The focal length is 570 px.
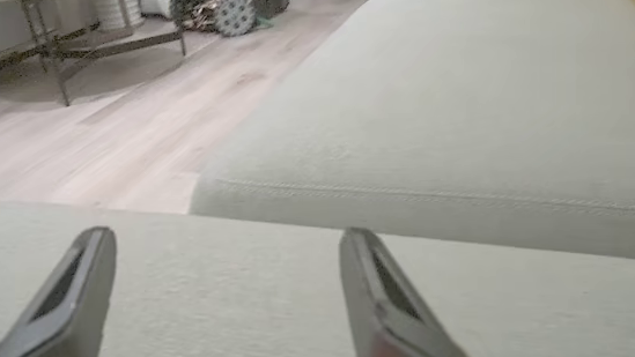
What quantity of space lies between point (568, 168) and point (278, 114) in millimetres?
335

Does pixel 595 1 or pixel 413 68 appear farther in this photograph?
pixel 595 1

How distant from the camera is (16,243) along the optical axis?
0.469m

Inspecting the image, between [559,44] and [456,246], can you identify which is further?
[559,44]

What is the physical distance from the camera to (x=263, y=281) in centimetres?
39.3

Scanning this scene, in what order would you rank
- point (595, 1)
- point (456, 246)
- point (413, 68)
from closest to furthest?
point (456, 246)
point (413, 68)
point (595, 1)

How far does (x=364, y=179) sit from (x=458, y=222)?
0.100 meters

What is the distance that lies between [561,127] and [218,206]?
0.363 meters

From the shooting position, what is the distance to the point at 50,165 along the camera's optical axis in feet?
5.148

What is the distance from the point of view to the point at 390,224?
58.0 cm

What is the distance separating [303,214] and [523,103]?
0.902 ft

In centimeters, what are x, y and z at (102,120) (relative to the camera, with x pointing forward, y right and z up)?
(189.4, -73.9, 20.1)

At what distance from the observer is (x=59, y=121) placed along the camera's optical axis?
191.8cm

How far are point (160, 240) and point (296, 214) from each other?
189mm

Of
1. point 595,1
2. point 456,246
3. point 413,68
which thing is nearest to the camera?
point 456,246

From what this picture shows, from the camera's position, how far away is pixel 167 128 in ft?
5.736

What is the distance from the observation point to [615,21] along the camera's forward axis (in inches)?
39.32

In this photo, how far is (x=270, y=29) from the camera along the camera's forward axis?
2.861m

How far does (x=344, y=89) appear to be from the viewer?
2.561 feet

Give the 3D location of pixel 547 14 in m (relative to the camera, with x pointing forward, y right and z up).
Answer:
(1.037, 0.379, 0.273)

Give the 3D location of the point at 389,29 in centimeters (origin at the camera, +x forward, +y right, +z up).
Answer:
(106.2, 12.4, 26.4)

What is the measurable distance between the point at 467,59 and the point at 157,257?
55.9 cm
